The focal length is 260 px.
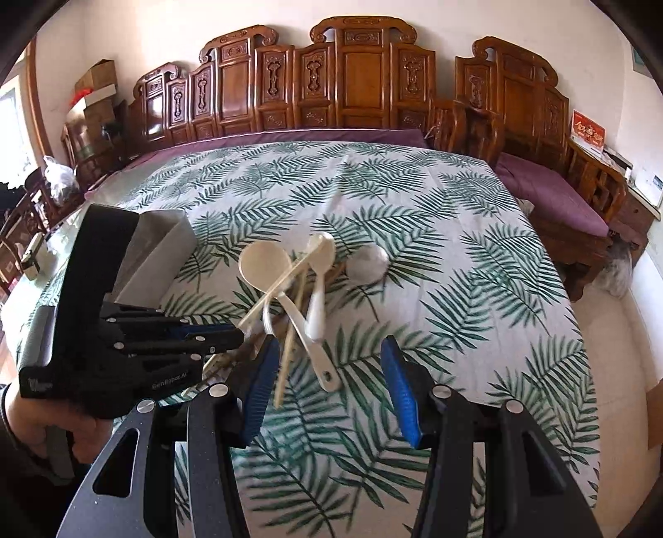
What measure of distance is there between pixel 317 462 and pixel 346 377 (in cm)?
7.5

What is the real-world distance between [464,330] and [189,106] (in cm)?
175.1

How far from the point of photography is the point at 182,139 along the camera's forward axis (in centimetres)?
125.4

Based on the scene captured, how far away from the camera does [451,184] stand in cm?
42.1

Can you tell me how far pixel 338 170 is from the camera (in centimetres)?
46.2

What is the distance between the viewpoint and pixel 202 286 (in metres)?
0.27

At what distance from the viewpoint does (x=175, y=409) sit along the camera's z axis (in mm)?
67

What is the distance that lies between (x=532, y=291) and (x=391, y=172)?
0.33 metres

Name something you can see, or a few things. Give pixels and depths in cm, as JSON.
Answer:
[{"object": "leaf-print tablecloth", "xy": [456, 290], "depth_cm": 25.3}]

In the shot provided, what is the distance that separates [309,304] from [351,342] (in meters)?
0.05

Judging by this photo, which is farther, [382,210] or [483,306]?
[382,210]

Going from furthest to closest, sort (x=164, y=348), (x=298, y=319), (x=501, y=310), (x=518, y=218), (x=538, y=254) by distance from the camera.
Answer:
1. (x=518, y=218)
2. (x=538, y=254)
3. (x=501, y=310)
4. (x=298, y=319)
5. (x=164, y=348)

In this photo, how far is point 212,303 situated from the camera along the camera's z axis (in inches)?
10.05

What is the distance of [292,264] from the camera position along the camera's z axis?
266 millimetres

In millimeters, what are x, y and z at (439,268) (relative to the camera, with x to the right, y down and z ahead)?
(126, -13, 275)

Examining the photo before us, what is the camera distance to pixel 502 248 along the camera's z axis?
294 millimetres

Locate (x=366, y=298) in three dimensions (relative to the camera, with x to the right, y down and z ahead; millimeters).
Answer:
(36, 19, 252)

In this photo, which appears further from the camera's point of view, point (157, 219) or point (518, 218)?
point (518, 218)
